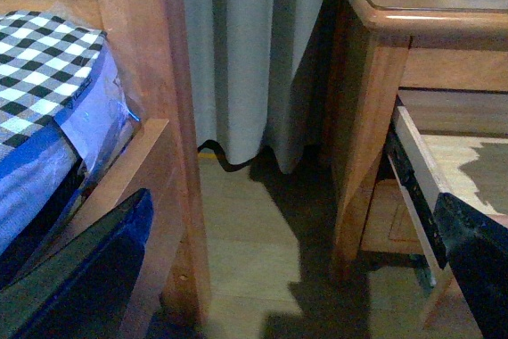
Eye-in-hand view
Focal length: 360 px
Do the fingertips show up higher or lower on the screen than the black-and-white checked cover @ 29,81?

The fingertips are lower in the image.

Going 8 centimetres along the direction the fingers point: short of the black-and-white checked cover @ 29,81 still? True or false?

true

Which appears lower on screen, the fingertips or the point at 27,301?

The point at 27,301 is lower in the frame.

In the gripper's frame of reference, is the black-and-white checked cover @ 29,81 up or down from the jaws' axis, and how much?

The gripper should go 2.2 centimetres down.

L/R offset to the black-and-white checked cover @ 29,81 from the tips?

It comes to 16.5 centimetres left.

